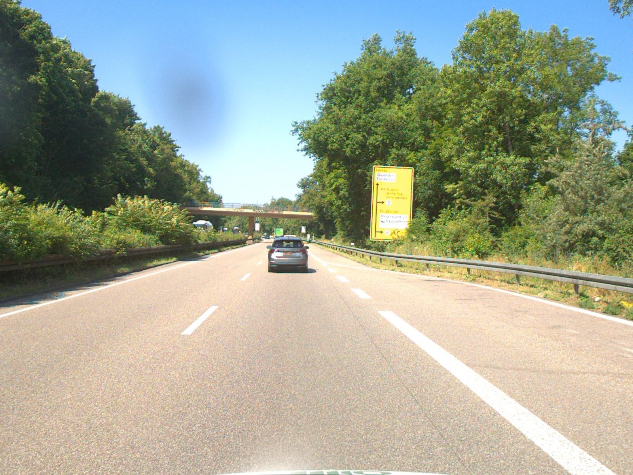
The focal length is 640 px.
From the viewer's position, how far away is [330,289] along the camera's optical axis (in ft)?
61.9

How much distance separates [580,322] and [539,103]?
120 ft

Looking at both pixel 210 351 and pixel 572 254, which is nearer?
pixel 210 351

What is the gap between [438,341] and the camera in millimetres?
9557

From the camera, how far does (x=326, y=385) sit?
6.59 metres

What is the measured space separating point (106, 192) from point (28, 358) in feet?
248

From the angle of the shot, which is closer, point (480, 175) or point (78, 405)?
point (78, 405)

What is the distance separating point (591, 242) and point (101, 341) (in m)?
16.0

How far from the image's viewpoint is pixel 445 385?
21.9 ft

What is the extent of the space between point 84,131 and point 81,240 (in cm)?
5618

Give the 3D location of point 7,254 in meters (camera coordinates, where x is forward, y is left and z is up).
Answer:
(14.81, 7.22, -0.38)

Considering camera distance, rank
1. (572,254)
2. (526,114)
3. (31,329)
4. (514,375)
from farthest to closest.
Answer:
(526,114)
(572,254)
(31,329)
(514,375)

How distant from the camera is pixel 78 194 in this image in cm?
7476

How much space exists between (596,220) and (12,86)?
51095mm

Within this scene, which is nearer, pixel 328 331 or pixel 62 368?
pixel 62 368

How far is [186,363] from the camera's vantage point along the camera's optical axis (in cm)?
755

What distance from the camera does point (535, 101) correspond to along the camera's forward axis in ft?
141

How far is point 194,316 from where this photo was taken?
39.2 ft

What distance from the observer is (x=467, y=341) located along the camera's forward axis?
9.66 meters

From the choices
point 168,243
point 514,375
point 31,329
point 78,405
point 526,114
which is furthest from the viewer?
point 526,114

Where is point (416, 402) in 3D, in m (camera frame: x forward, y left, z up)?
(6.01, -0.94, -1.47)

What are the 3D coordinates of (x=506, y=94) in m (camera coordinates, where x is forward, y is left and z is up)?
(37.87, -11.23, 8.05)

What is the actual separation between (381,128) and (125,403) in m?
44.2
